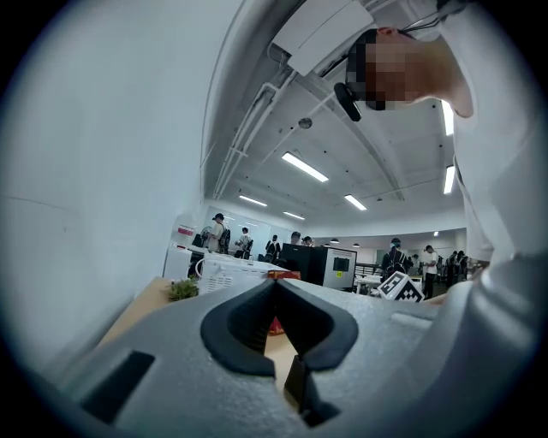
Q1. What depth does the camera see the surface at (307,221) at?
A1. about 592 cm

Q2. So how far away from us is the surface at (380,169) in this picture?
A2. about 270 cm

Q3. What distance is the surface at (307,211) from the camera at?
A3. about 597 cm

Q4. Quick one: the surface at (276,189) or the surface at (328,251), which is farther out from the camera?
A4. the surface at (276,189)

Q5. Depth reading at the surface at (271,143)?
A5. about 315 cm

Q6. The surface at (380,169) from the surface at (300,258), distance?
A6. about 316 cm

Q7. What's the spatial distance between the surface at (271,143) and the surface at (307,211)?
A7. about 369 cm

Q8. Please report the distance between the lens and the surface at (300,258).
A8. about 166 cm

